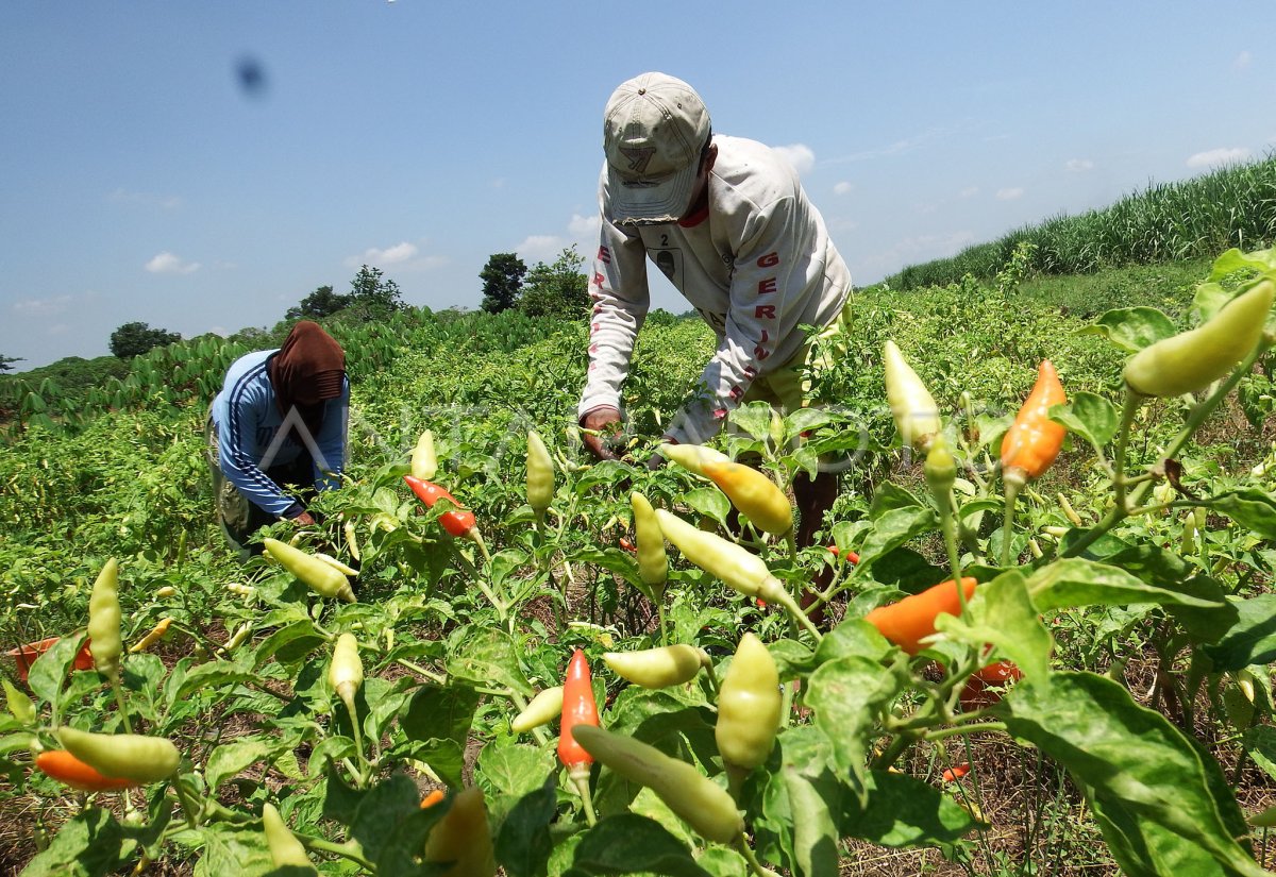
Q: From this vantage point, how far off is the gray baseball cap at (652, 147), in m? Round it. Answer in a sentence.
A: The estimated depth of the gray baseball cap at (652, 147) from the camera is 1.69 metres.
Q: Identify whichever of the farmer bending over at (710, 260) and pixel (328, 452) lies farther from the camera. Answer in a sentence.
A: Of the farmer bending over at (710, 260) and pixel (328, 452), the camera is farther from pixel (328, 452).
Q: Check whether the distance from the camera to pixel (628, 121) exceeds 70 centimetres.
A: Yes.
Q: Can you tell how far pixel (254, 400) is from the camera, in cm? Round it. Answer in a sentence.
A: Looking through the camera, pixel (254, 400) is about 249 centimetres away.
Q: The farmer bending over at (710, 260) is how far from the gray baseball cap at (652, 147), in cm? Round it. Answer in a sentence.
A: The gray baseball cap at (652, 147) and the farmer bending over at (710, 260) sit about 33 centimetres from each other.
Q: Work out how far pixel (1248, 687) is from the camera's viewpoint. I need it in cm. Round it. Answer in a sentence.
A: From where the picture was taken, pixel (1248, 687) is about 93 centimetres away.
